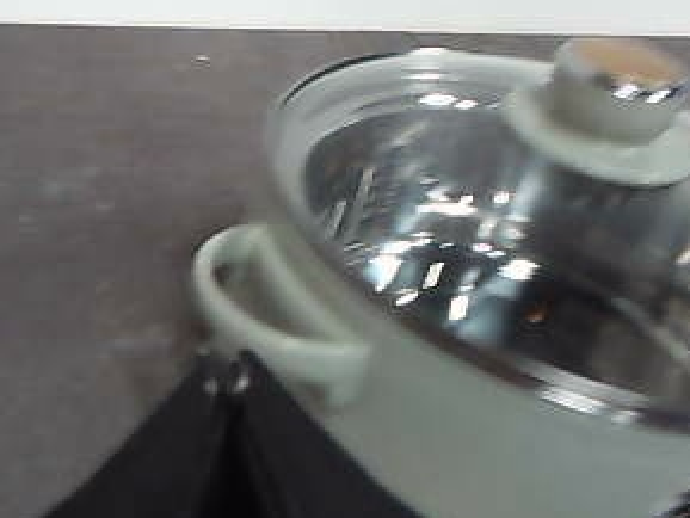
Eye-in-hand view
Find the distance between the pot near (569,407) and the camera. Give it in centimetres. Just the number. 31.9
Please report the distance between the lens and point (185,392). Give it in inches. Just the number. 4.6
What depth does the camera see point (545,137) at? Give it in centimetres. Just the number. 38.2
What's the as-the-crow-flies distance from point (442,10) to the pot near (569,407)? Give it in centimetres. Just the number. 66.9
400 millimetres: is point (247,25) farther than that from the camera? yes
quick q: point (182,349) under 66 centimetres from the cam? yes
